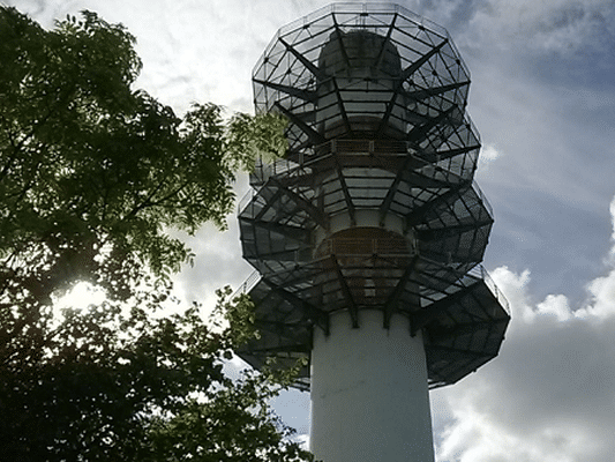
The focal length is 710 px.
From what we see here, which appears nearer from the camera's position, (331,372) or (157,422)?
(157,422)

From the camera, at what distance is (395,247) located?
1291 inches

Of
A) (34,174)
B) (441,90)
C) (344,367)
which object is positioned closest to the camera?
(34,174)

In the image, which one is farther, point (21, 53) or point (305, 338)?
point (305, 338)

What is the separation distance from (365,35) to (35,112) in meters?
27.6

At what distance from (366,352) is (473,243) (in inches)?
381

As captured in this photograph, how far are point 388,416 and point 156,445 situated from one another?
18.6 meters

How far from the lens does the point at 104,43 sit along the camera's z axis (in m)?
12.7

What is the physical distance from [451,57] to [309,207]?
11395 mm

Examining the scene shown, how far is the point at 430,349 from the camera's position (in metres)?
35.2

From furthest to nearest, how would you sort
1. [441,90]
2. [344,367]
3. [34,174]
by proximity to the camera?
[441,90] > [344,367] > [34,174]

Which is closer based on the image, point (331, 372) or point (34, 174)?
point (34, 174)

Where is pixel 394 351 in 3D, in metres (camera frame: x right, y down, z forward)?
(3.79, 5.29, 31.09)

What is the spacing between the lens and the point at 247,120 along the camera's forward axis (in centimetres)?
1522

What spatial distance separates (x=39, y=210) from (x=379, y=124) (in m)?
25.8

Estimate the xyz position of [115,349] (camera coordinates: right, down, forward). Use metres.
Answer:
(-3.16, 1.95, 11.75)

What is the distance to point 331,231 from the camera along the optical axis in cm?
3421

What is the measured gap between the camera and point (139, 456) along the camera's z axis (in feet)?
36.9

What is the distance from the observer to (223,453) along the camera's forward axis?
40.3ft

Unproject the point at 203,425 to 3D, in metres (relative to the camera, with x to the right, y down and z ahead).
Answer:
(-1.89, 3.55, 12.97)

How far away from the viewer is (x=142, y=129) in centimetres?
1262

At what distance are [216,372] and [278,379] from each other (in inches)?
181

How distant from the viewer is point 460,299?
32926mm
